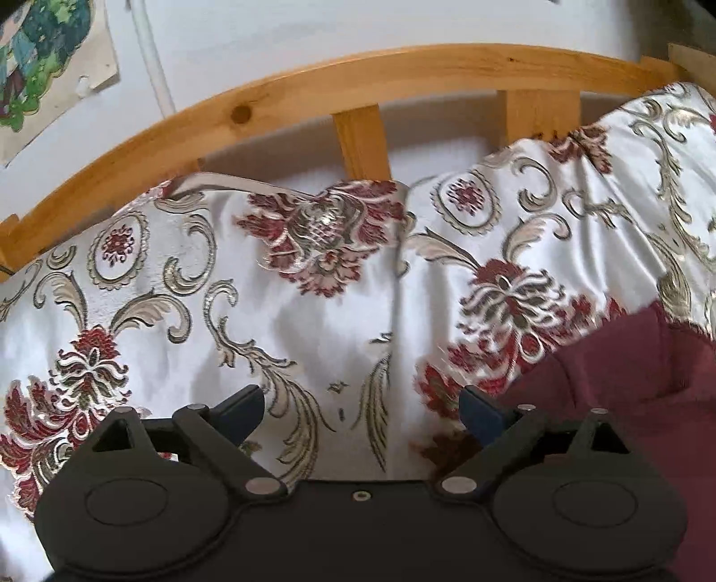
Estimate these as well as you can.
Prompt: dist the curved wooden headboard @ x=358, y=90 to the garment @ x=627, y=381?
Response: around 31.9 cm

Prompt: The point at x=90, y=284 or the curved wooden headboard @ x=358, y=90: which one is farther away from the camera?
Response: the curved wooden headboard @ x=358, y=90

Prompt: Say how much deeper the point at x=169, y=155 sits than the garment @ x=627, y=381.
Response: around 12.6 cm

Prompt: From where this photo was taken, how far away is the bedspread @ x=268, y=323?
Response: around 25.7 cm

